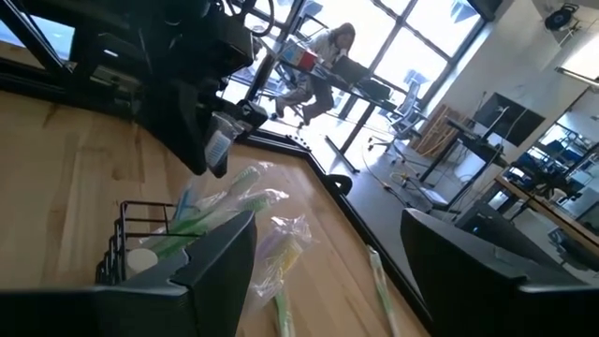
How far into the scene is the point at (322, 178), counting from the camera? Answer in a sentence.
The camera is separated from the point at (322, 178) by 751 millimetres.
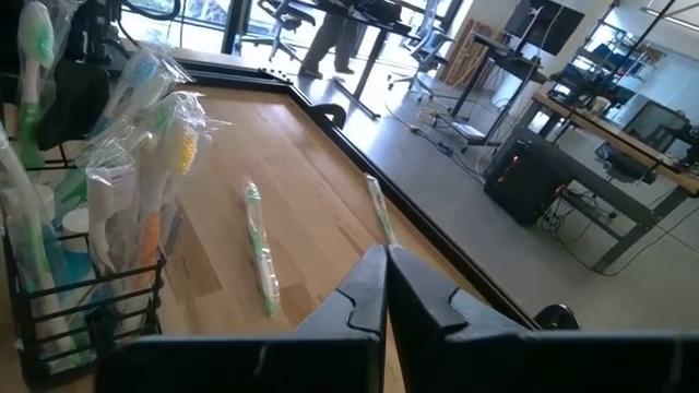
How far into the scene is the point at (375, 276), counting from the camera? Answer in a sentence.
The camera is separated from the point at (375, 276) by 80 millimetres.
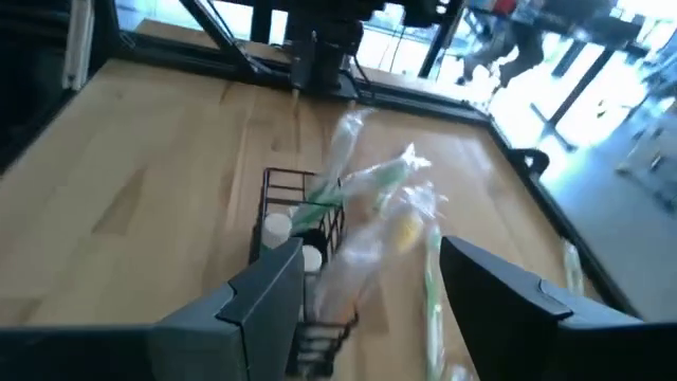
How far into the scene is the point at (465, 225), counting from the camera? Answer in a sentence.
The camera is separated from the point at (465, 225) by 491 millimetres.
